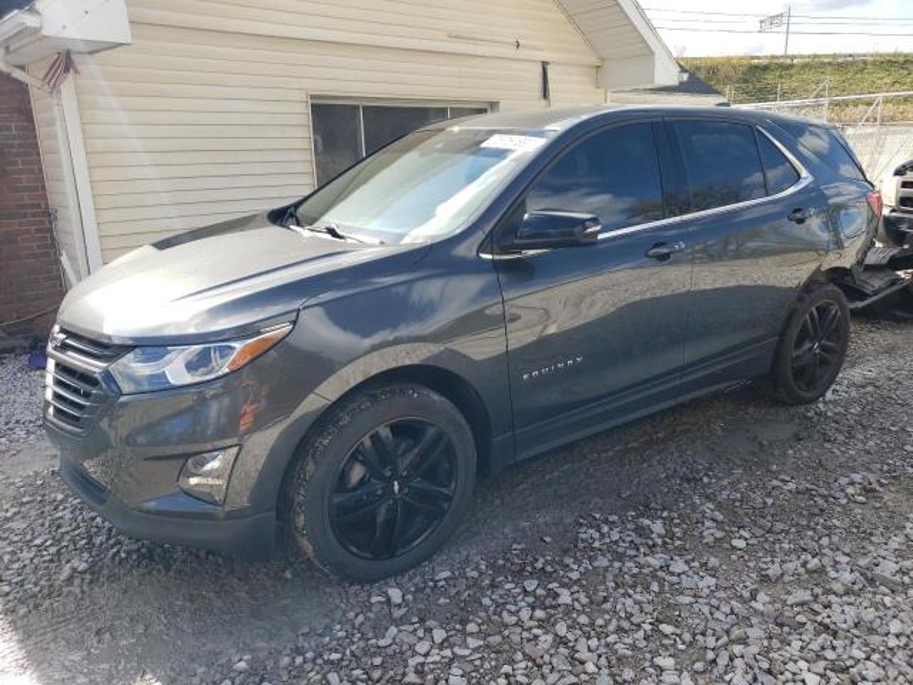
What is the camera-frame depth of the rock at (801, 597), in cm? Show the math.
Opposite edges: (786, 601), (812, 595)
Actual span across the view ≈ 10.7 cm
Span in the image = √((812 - 786)² + (601 - 595)²) = 27 px
Focal length ≈ 720 px
Distance from the camera = focal length · actual span / span in the image = 720 · 10.7 / 27 = 285.3 cm
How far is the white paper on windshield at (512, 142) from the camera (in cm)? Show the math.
Opposite edges: (483, 141), (542, 144)
Actual span across the view ≈ 28.4 cm
Span in the image = √((542 - 483)² + (144 - 141)²) = 59 px
Distance from the camera = focal length · actual span / span in the image = 720 · 28.4 / 59 = 346.6 cm
